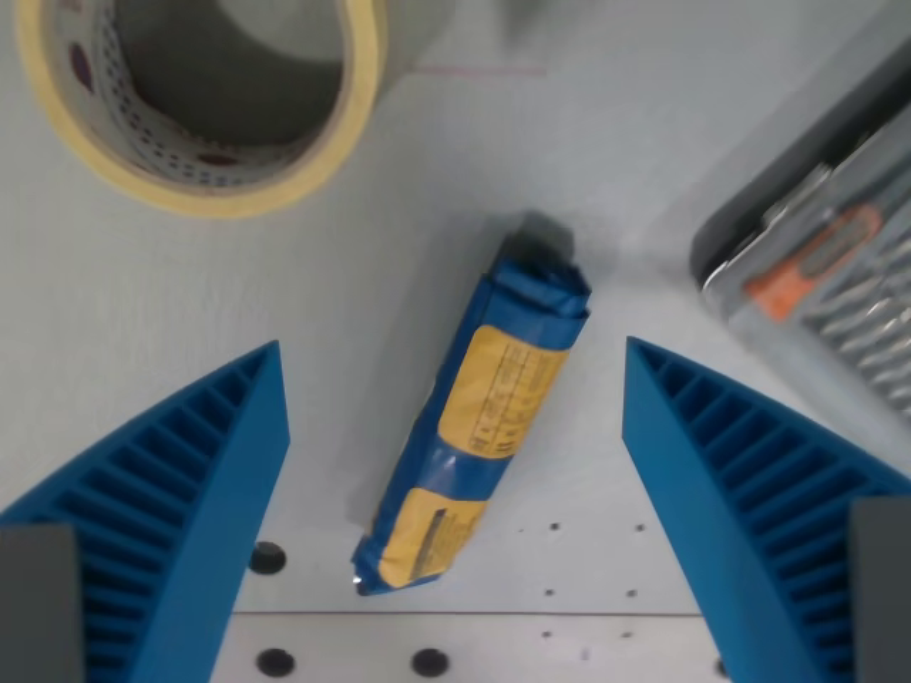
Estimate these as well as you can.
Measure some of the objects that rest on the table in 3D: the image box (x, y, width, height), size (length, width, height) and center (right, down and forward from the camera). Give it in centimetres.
blue wrapped candy bar: [353, 240, 238, 355]; [14.5, 3.7, 3.0]; [0.2, 3.2, 32.0] cm

